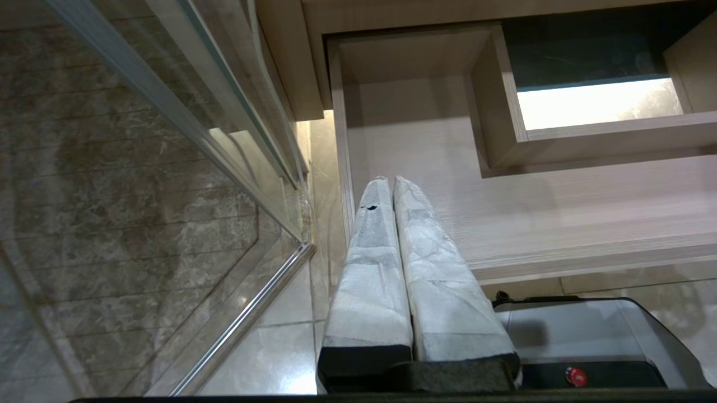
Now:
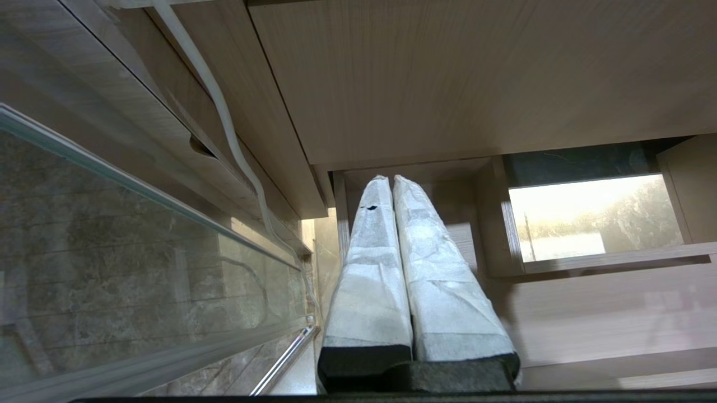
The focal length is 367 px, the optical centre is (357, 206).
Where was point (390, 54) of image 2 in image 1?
out of view
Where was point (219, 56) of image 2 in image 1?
out of view
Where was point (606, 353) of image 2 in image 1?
[606, 236]
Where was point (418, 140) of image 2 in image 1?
out of view
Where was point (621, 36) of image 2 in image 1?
out of view
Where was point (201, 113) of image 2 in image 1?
out of view
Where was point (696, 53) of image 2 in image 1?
out of view
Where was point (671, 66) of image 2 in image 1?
out of view
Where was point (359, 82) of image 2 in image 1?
out of view
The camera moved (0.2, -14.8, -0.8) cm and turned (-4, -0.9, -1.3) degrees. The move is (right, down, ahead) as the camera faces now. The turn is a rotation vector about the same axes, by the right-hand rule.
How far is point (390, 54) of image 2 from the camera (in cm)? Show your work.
Match in image 1: out of view, so can't triangulate
Depth by eye ≈ 17.2 cm
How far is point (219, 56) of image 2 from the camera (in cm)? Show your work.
Match in image 1: out of view, so can't triangulate
Depth by eye ≈ 16.3 cm
